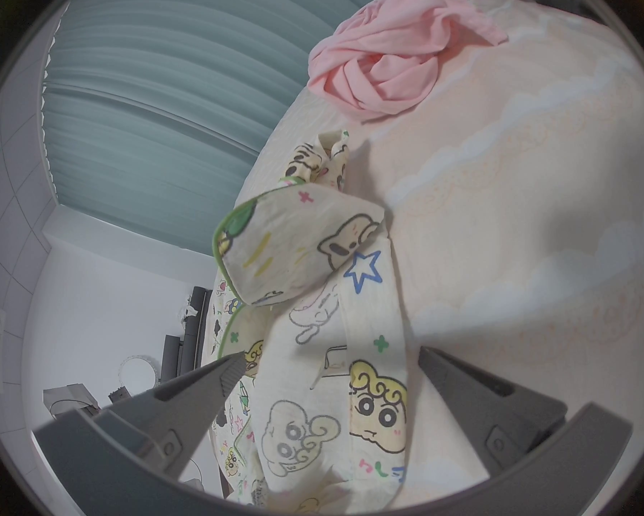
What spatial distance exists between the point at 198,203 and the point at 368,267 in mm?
2005

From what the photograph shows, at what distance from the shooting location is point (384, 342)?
0.08 m

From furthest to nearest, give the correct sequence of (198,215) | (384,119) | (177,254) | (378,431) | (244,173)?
(177,254)
(198,215)
(244,173)
(384,119)
(378,431)

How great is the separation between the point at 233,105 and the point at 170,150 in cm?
63.6

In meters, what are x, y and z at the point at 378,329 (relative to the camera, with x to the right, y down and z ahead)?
(0.027, 0.034, 0.084)

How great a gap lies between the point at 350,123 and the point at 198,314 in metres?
2.47

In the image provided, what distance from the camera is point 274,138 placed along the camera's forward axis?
74.3cm

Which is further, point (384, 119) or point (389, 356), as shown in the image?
point (384, 119)

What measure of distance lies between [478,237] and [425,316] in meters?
0.04

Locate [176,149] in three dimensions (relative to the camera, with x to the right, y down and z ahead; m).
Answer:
(-1.135, -0.844, 1.099)

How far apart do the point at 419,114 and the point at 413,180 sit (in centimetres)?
6.5

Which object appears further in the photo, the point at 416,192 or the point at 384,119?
the point at 384,119

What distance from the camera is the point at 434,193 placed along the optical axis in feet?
0.27

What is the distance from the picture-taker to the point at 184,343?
1687 millimetres

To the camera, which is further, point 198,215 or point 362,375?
point 198,215

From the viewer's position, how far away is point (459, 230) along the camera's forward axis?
6.7 cm

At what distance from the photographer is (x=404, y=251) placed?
0.09 m

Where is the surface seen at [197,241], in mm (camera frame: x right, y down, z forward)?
(-1549, -211, 2056)

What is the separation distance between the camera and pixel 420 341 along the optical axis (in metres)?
0.07

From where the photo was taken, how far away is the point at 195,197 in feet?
4.99

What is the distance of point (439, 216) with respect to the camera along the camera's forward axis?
0.252ft

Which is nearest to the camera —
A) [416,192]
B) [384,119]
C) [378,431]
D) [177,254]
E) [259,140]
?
[378,431]
